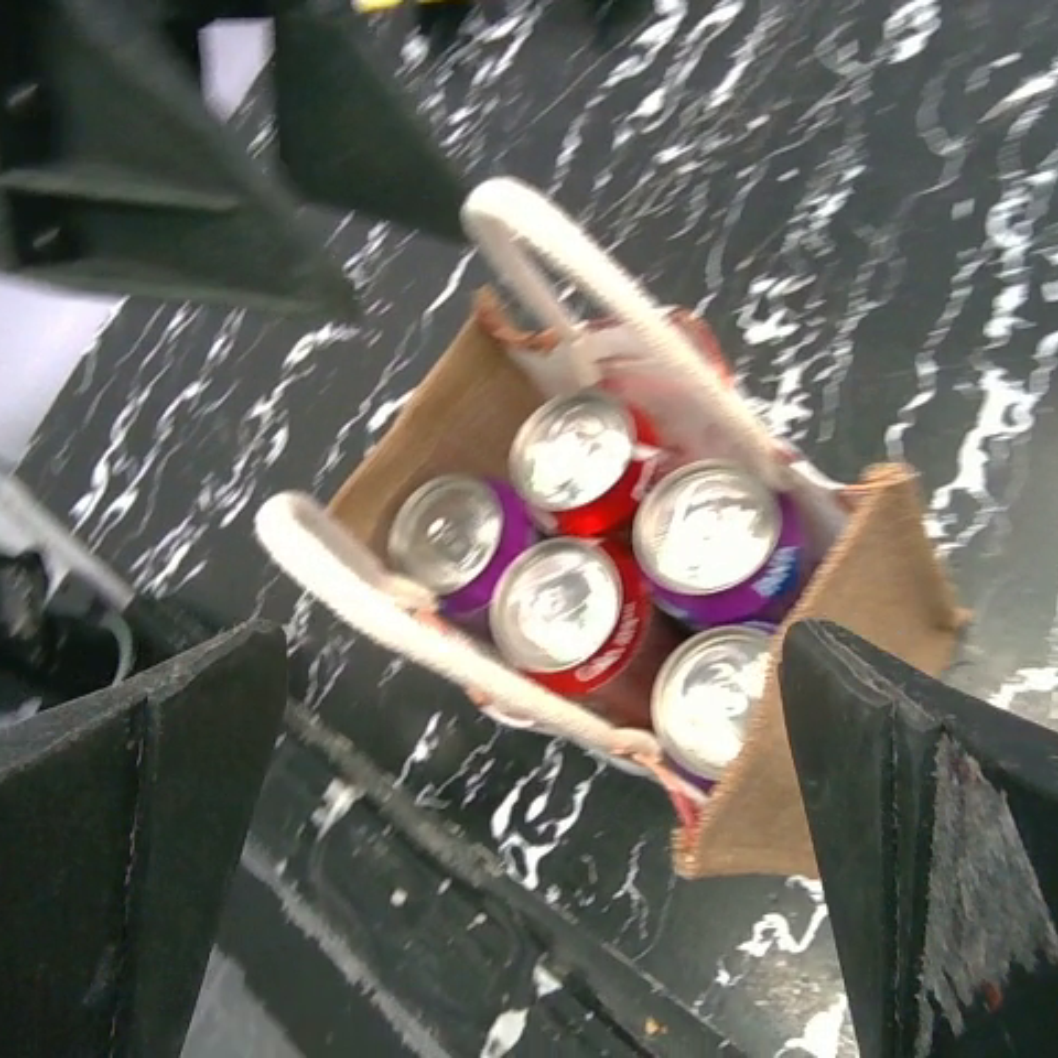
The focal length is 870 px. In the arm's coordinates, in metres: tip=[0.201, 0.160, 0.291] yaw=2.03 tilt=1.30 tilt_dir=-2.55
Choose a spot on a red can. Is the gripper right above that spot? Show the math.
Red can: pixel (560, 607)
Where the gripper would land: (732, 736)
Error right in the image ≈ -0.074 m
Error up in the image ≈ 0.061 m
Image right, in the arm's axes = (cos(yaw), sin(yaw)) = (cos(2.03), sin(2.03)) = (-0.443, 0.896)
Image up, in the arm's axes = (-sin(yaw), cos(yaw)) = (-0.896, -0.443)
Move = error right · image right + error up · image up = -0.074 · (-0.443, 0.896) + 0.061 · (-0.896, -0.443) = (-0.022, -0.093) m
Goal = tip + move = (0.201, 0.160) + (-0.022, -0.093) = (0.179, 0.067) m
Length of the move = √((-0.022)² + (-0.093)²) = 0.096 m
Lined up (within 0.02 m)? 0.096 ≥ 0.02, so no
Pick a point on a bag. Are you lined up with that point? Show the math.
Bag: pixel (880, 569)
Where the gripper would land: (732, 736)
Error right in the image ≈ 0.046 m
Error up in the image ≈ 0.054 m
Image right, in the arm's axes = (cos(yaw), sin(yaw)) = (cos(2.03), sin(2.03)) = (-0.443, 0.896)
Image up, in the arm's axes = (-sin(yaw), cos(yaw)) = (-0.896, -0.443)
Move = error right · image right + error up · image up = 0.046 · (-0.443, 0.896) + 0.054 · (-0.896, -0.443) = (-0.069, 0.017) m
Goal = tip + move = (0.201, 0.160) + (-0.069, 0.017) = (0.132, 0.177) m
Length of the move = √((-0.069)² + 0.017²) = 0.071 m
Lined up (within 0.02 m)? 0.071 ≥ 0.02, so no
